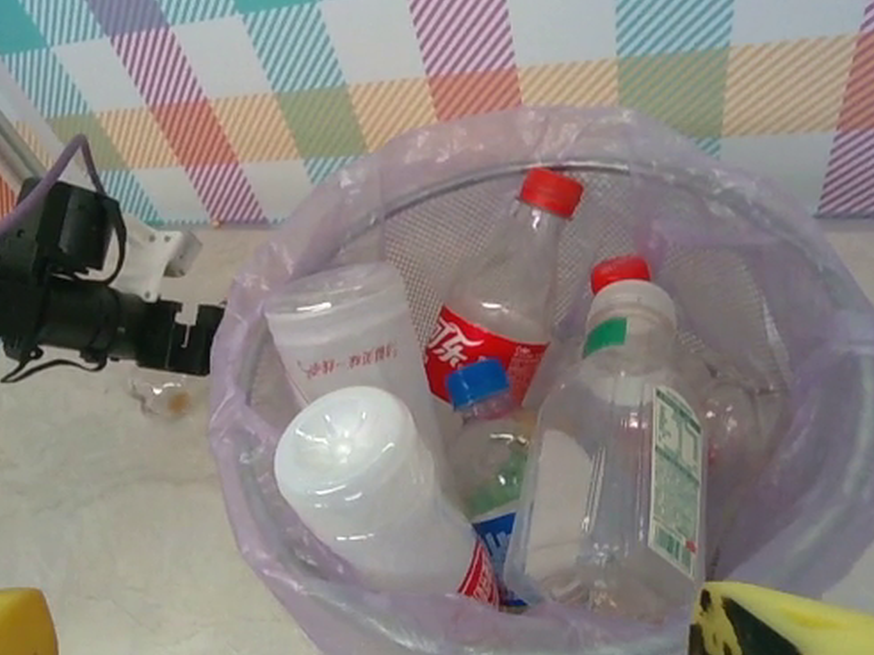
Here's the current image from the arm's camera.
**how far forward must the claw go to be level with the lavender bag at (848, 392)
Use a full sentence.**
In the gripper's forward direction, the gap from the tips to the lavender bag at (848, 392) measures 0.145 m.

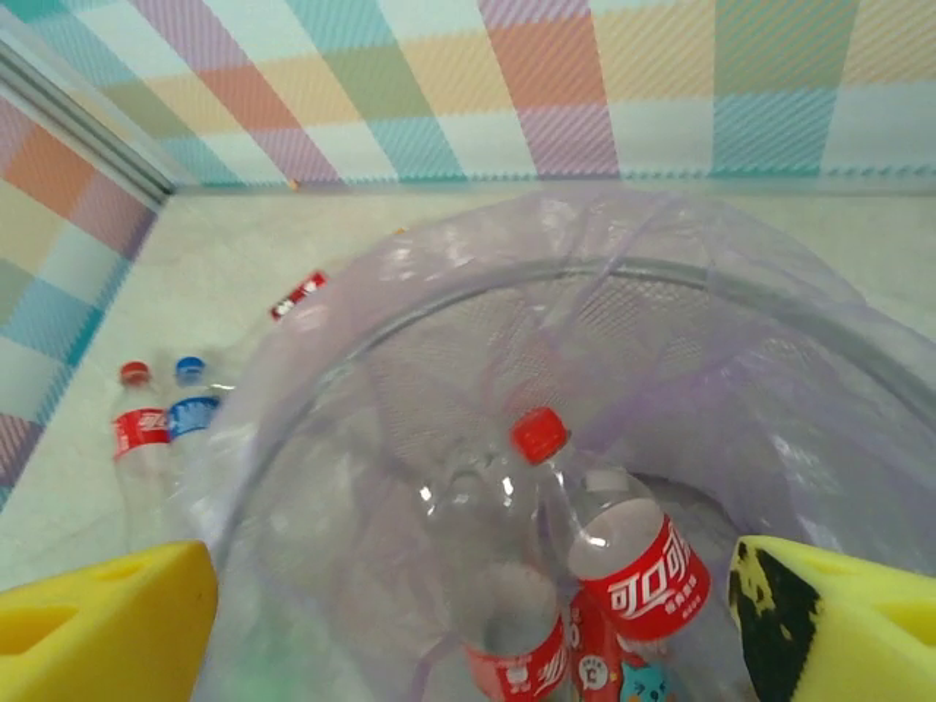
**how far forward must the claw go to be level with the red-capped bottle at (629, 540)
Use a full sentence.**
In the gripper's forward direction, the gap from the tips to the red-capped bottle at (629, 540) measures 0.156 m.

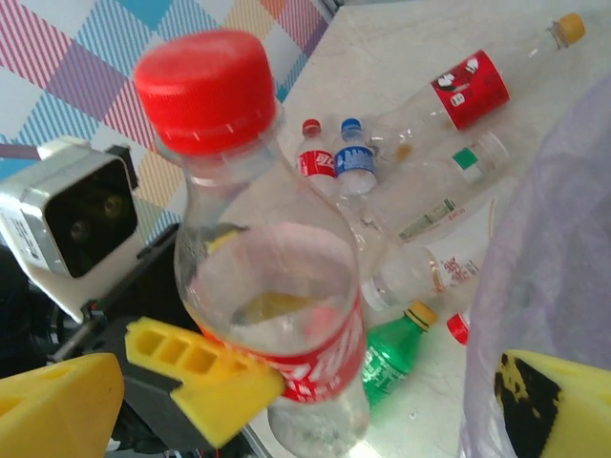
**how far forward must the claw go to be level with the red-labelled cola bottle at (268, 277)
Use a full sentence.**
In the gripper's forward direction, the gap from the tips to the red-labelled cola bottle at (268, 277) measures 0.028 m.

